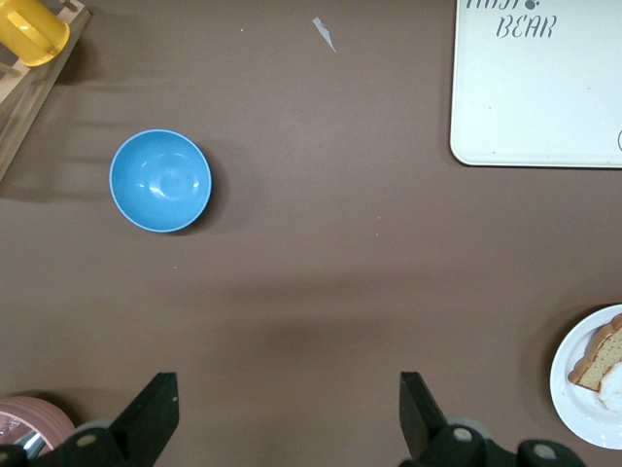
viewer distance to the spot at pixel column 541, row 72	53 centimetres
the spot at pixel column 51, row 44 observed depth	48 centimetres
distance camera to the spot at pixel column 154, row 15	52 centimetres
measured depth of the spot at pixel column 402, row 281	56 centimetres
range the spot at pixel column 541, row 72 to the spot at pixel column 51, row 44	66 centimetres
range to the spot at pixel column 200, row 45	53 centimetres
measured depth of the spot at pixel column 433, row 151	54 centimetres
